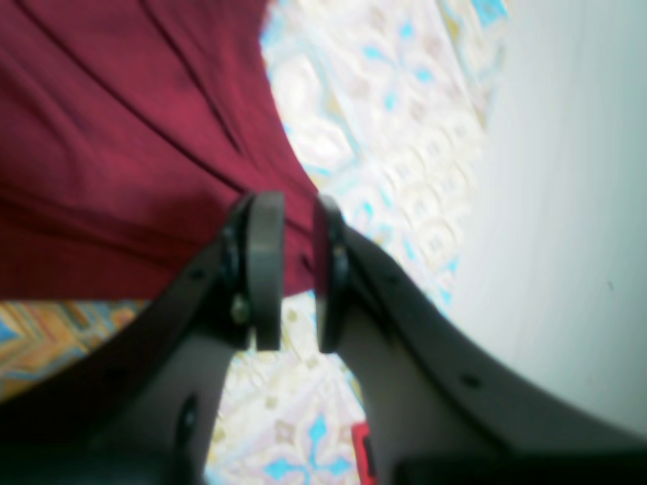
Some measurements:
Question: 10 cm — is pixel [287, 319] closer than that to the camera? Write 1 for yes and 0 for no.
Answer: 0

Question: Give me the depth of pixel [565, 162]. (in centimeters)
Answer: Approximately 32.4 cm.

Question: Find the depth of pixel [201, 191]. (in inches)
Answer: 7.6 in.

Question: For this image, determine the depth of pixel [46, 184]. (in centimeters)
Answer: I'd say 16.0 cm.

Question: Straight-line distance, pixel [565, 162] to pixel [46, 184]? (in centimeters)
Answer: Roughly 36.8 cm.

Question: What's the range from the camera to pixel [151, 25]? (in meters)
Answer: 0.175 m or so.

